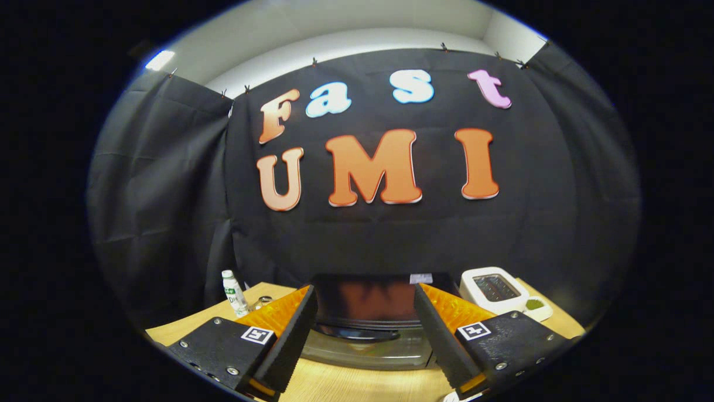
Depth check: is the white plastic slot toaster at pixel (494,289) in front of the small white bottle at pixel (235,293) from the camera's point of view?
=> Yes
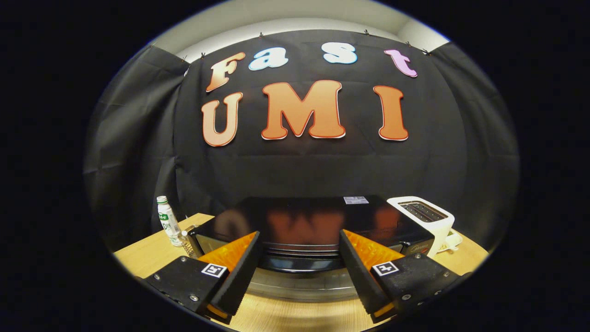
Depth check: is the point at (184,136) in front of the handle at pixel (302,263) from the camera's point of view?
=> No
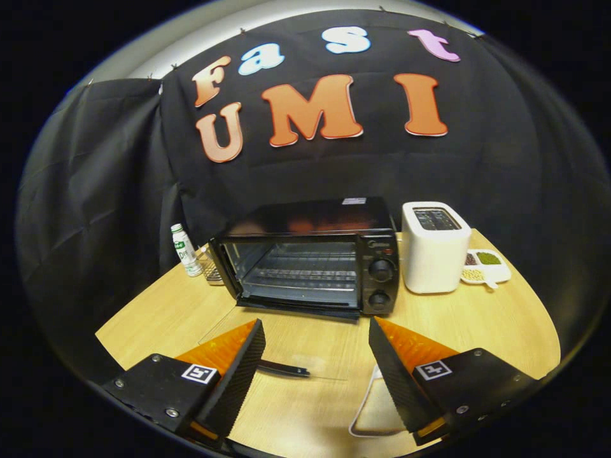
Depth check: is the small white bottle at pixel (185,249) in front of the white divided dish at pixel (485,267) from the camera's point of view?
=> No
